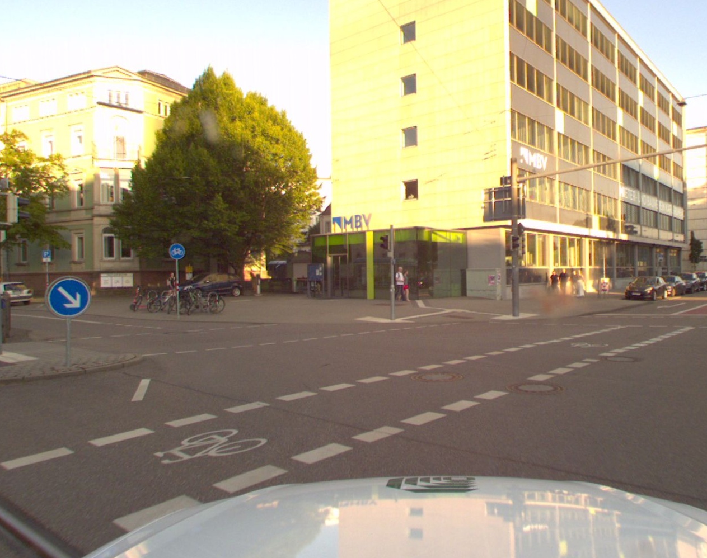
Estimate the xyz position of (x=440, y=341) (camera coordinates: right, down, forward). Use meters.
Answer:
(2.11, 1.45, 12.63)

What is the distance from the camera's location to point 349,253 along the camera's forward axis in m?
31.6

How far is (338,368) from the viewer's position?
8996mm

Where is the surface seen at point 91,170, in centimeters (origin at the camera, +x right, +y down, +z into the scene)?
(-1856, -781, 4203)

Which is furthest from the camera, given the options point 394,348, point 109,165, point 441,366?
point 109,165

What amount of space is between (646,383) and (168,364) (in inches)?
305

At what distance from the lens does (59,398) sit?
24.7 feet

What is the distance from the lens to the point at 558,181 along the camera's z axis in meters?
34.7

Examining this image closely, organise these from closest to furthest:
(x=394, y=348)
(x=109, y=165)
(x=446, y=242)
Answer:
(x=394, y=348) < (x=446, y=242) < (x=109, y=165)

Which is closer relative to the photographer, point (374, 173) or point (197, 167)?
point (197, 167)

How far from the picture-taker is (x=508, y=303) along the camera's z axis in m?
25.6

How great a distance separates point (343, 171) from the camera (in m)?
38.3

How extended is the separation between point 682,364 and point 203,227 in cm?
3104

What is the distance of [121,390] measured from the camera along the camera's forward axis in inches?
311

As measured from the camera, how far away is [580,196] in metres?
37.6

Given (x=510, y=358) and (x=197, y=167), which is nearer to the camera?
(x=510, y=358)

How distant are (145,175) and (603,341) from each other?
29.9 m

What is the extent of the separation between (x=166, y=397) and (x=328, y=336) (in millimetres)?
7636

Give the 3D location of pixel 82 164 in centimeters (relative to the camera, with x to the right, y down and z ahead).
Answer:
(-1943, -836, 4260)

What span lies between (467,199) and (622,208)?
22169mm

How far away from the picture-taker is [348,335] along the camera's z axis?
15226 millimetres

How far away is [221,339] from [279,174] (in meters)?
23.5

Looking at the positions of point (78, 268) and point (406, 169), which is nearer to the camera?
point (406, 169)
